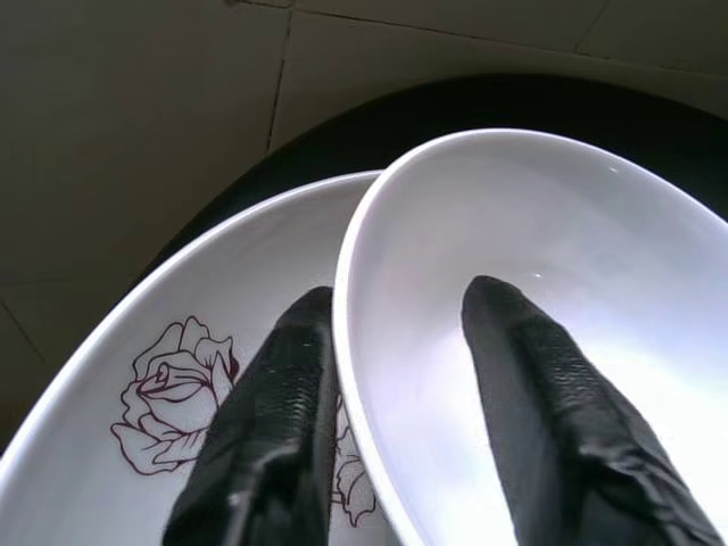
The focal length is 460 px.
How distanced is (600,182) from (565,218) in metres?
0.015

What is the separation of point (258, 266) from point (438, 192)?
0.184 ft

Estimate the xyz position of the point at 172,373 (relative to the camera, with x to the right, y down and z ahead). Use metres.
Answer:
(-0.050, 0.028, 0.120)

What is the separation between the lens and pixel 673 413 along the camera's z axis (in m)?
0.147

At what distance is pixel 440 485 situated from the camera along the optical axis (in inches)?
4.24

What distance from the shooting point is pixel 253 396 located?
6.5 centimetres

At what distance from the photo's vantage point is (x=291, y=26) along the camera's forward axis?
0.768ft

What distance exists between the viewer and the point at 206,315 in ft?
0.415

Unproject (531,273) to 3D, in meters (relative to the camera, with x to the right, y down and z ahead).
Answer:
(0.056, 0.002, 0.155)

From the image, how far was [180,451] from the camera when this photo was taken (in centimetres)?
11.9

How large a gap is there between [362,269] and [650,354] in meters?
0.109

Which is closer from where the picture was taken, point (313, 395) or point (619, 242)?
point (313, 395)

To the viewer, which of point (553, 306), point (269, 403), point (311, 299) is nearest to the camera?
point (269, 403)

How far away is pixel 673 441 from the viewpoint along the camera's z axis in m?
0.143

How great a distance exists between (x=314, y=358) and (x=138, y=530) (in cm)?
7.3

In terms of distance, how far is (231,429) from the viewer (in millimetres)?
61

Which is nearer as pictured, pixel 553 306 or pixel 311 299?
pixel 311 299

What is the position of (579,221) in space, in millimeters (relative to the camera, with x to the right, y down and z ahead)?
(70, -15, 150)

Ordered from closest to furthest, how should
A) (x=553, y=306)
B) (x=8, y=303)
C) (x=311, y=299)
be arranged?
1. (x=311, y=299)
2. (x=553, y=306)
3. (x=8, y=303)

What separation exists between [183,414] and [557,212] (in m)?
0.126

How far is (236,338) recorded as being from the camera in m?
0.132

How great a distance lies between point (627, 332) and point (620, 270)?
0.022m

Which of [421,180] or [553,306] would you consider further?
[553,306]
